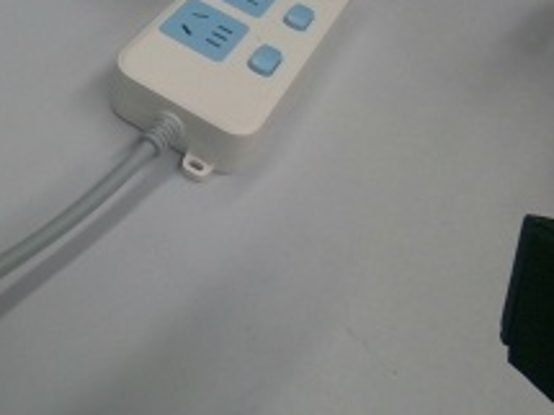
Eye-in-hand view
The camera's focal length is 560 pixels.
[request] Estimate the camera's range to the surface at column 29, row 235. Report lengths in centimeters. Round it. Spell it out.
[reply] Twenty-one centimetres
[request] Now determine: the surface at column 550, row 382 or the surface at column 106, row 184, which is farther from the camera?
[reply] The surface at column 106, row 184
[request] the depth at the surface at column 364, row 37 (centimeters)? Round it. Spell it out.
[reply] Thirty-four centimetres
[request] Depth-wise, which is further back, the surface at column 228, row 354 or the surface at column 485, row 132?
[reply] The surface at column 485, row 132
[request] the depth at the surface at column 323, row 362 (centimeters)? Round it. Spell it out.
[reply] Twenty-two centimetres
